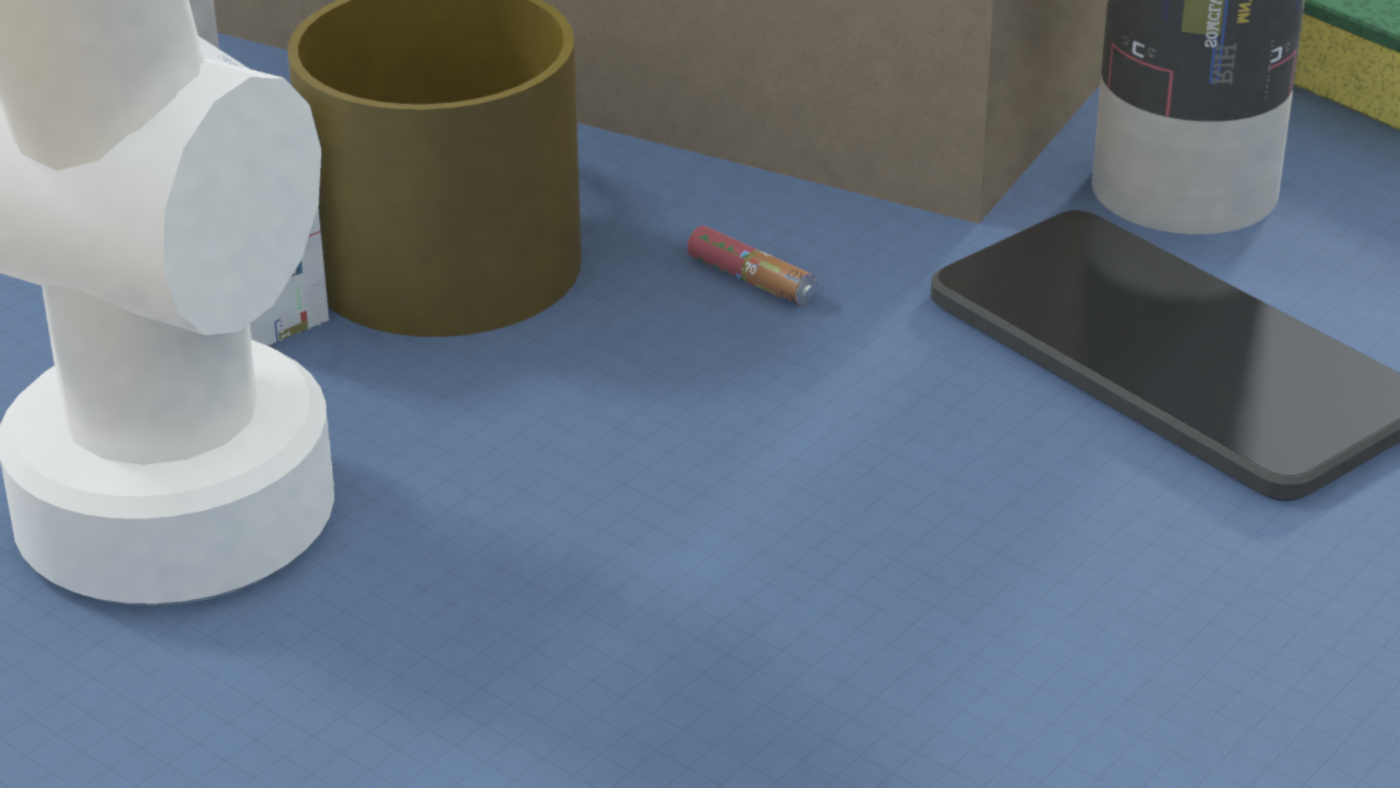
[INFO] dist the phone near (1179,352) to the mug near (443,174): 21.8 cm
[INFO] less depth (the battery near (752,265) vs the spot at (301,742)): The spot at (301,742)
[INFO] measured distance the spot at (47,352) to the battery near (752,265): 21.2 cm
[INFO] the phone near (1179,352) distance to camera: 77.8 cm
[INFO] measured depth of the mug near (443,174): 77.2 cm
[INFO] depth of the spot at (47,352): 79.6 cm
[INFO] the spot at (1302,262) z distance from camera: 83.6 cm
